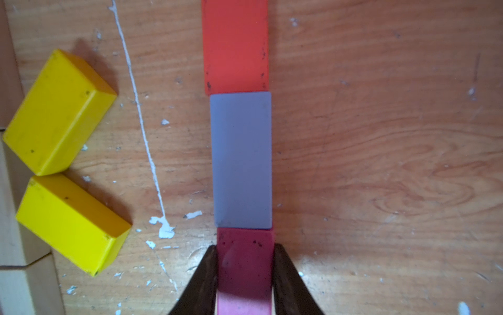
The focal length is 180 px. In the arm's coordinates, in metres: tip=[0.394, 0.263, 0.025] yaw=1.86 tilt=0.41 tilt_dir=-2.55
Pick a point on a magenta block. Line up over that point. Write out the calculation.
Magenta block: at (244, 273)
Where the gripper would land: (247, 254)
Offset right in the picture ≈ 0.001 m
Offset up in the picture ≈ 0.000 m
Picture right, in the arm's axes = (cos(yaw), sin(yaw)) = (cos(1.86), sin(1.86)) = (-0.285, 0.958)
Picture up, in the arm's axes = (-sin(yaw), cos(yaw)) = (-0.958, -0.285)
Move = offset right × picture right + offset up × picture up = 0.001 × (-0.285, 0.958) + 0.000 × (-0.958, -0.285) = (0.000, 0.001) m
New position = tip + move = (0.394, 0.263) + (0.000, 0.001) = (0.394, 0.264) m
Length of the move = √(0.000² + 0.001²) = 0.001 m
Lined up already (within 0.02 m)? 0.001 < 0.02, so yes
